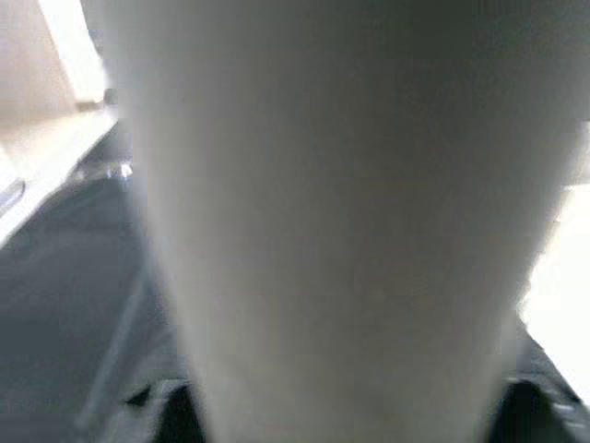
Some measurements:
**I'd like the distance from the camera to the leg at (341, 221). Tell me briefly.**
Roughly 0.044 metres from the viewpoint.

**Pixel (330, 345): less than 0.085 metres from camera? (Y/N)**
Y

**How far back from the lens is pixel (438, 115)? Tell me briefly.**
I'd say 0.040 metres.

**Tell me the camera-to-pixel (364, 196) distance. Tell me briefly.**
It's about 0.043 metres away.

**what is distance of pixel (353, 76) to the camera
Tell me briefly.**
Approximately 0.038 metres.

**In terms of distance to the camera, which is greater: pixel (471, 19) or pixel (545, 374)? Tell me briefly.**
Pixel (545, 374) is deeper.

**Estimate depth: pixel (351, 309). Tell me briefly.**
It's 0.048 metres away.

